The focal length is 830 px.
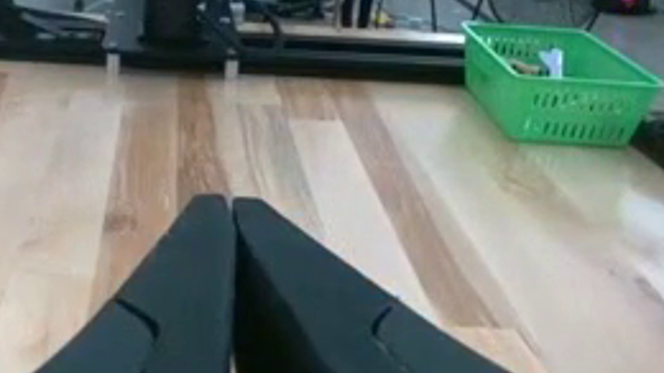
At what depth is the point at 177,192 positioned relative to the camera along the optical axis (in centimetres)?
52.8

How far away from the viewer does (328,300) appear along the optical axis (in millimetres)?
79

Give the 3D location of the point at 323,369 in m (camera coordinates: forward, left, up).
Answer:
(0.068, 0.001, -0.014)

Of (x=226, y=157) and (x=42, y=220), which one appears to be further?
(x=226, y=157)

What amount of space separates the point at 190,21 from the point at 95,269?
1.170 ft

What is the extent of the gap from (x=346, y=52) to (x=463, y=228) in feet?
1.062

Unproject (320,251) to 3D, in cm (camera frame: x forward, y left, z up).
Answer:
(9.1, 0.2, -0.7)

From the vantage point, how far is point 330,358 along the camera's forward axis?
0.069 m

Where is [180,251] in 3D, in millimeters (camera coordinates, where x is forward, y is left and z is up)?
(87, 16, -7)

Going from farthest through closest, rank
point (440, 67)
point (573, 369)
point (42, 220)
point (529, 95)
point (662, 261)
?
1. point (440, 67)
2. point (529, 95)
3. point (662, 261)
4. point (42, 220)
5. point (573, 369)

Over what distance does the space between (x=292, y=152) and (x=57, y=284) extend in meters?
0.238

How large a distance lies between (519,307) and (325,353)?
0.416 meters

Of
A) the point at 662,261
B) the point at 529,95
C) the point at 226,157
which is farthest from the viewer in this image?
the point at 529,95

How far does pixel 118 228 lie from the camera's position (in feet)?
1.565

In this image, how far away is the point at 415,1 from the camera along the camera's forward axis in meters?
4.487

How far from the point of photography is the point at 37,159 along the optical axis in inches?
21.23

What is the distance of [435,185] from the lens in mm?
597

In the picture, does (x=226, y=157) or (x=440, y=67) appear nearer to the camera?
(x=226, y=157)

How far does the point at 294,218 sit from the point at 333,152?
0.377 ft

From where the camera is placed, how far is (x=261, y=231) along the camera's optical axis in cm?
9.5

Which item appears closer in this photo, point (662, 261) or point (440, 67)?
point (662, 261)

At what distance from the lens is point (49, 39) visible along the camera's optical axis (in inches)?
28.03
